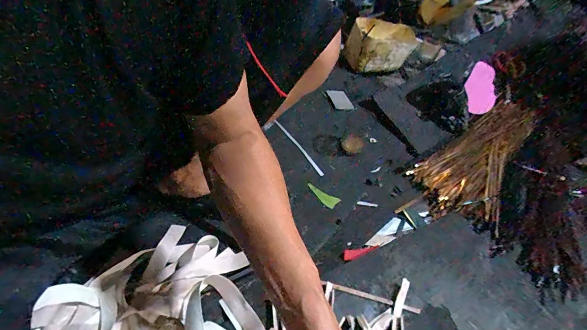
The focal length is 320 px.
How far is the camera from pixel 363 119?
84.7 centimetres

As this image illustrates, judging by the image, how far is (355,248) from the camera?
61.3 cm

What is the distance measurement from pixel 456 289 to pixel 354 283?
18.9 centimetres

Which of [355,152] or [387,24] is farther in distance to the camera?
[387,24]

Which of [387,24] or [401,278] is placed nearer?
[401,278]

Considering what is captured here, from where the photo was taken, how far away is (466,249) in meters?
0.62

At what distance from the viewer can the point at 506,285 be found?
56.6 cm

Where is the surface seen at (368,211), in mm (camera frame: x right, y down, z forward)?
(162, 101, 679)

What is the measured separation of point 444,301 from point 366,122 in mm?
464

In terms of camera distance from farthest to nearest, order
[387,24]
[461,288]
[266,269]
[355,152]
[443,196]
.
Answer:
[387,24] → [355,152] → [443,196] → [461,288] → [266,269]

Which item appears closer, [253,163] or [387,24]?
[253,163]

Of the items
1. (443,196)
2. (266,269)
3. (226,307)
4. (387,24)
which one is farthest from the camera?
(387,24)

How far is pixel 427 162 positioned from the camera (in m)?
0.74

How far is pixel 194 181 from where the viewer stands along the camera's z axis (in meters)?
0.57

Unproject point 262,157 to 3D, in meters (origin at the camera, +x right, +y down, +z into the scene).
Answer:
(-0.035, -0.008, 0.358)

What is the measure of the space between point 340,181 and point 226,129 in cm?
42.8

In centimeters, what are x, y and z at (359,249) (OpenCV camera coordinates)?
(13.0, 16.4, 61.5)

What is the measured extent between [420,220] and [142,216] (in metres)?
0.55

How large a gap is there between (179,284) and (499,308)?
54.5 cm

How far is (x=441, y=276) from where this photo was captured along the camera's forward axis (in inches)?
22.99

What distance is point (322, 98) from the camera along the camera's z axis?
0.83 m

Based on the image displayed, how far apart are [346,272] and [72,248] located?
45.8 cm

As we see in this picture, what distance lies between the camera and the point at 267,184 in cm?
35.2
